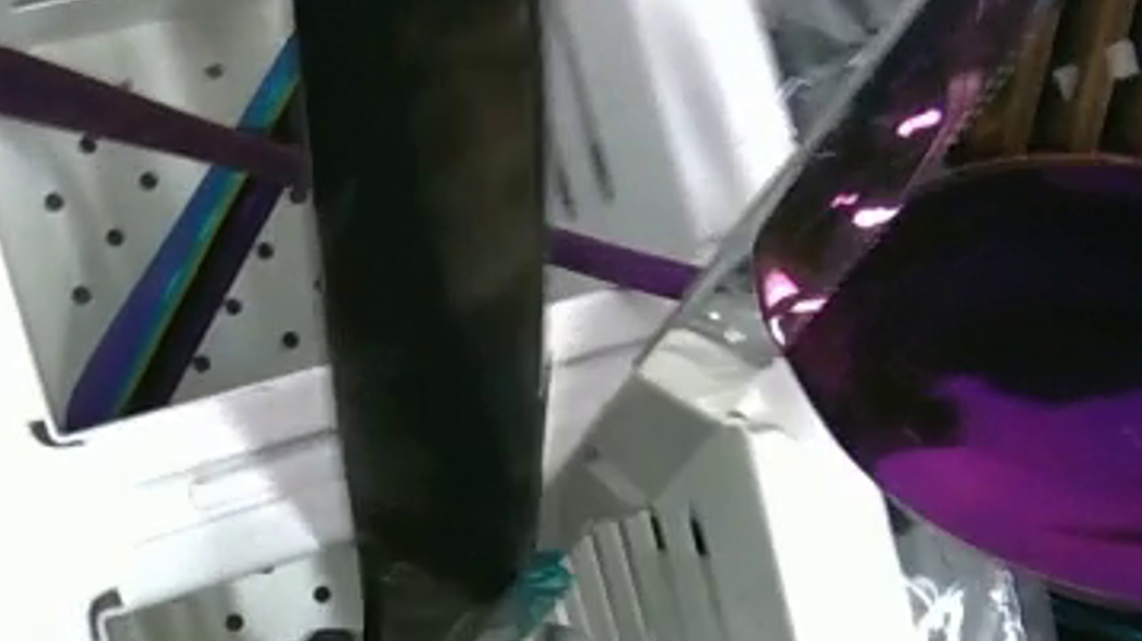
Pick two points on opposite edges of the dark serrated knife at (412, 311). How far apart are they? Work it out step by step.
Actual size ≈ 1.8 cm
Endpoints: (328, 320), (541, 299)
Apparent size = √((541 - 328)² + (320 - 299)²) = 214 px
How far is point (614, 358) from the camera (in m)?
0.138
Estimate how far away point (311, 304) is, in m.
0.262
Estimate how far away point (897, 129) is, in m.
0.102
